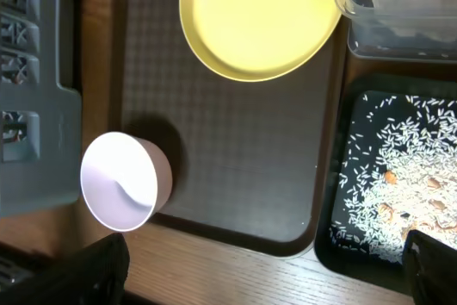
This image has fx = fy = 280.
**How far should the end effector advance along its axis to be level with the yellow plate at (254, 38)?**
Around 26 cm to go.

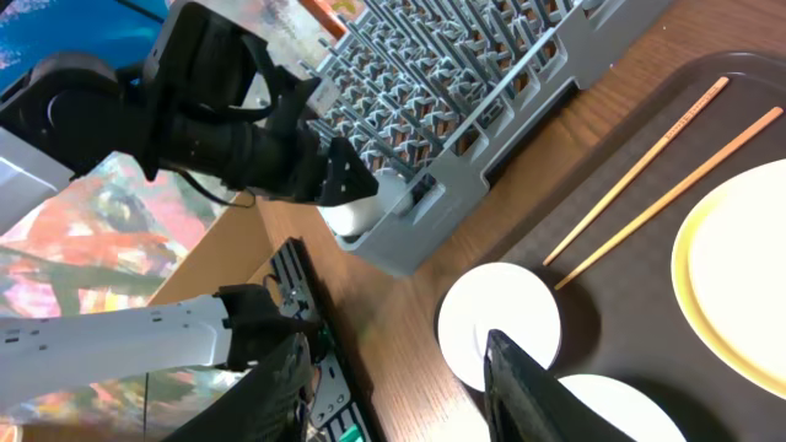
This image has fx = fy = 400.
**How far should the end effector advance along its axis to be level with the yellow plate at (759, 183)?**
Around 23 cm to go.

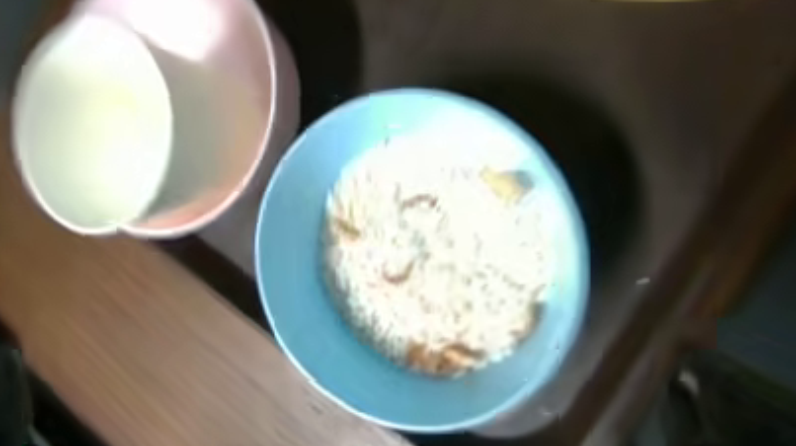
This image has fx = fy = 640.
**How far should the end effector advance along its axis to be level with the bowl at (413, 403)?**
Around 10 cm to go.

